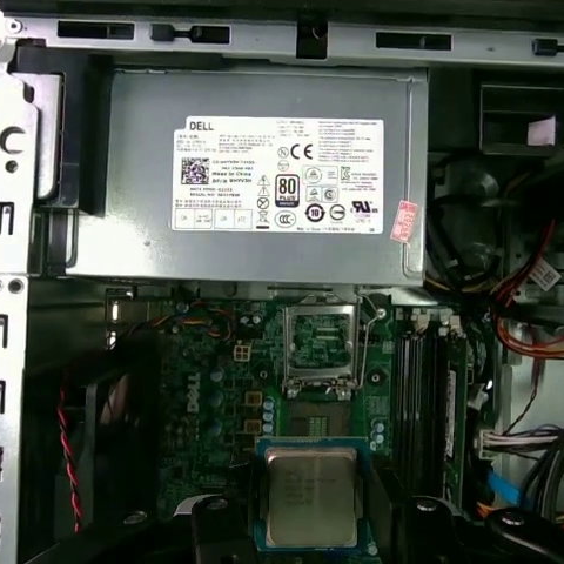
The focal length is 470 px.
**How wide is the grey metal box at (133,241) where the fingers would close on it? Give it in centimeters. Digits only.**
7.8

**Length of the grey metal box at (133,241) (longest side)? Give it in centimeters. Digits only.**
11.7

